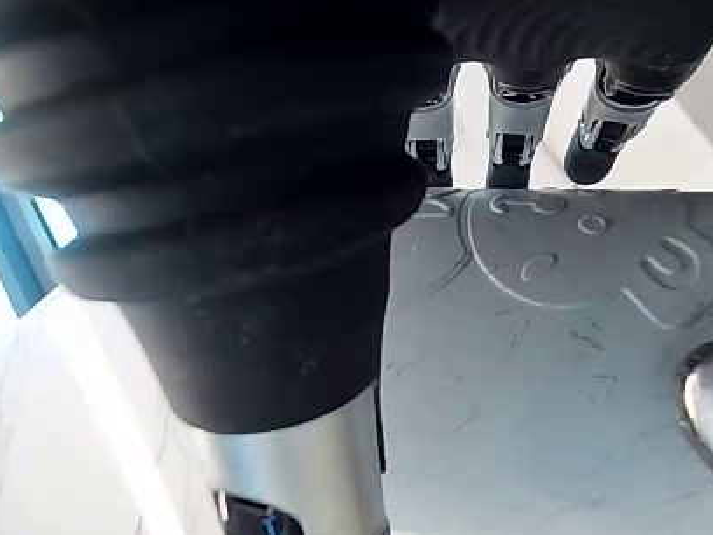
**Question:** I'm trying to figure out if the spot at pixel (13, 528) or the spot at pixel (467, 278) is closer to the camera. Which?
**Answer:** The spot at pixel (467, 278)

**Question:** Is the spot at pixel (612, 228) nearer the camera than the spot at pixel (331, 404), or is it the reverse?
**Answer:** The spot at pixel (331, 404)

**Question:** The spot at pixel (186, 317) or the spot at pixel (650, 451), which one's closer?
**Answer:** The spot at pixel (186, 317)

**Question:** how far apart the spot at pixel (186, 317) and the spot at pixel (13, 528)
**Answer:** 0.857 metres

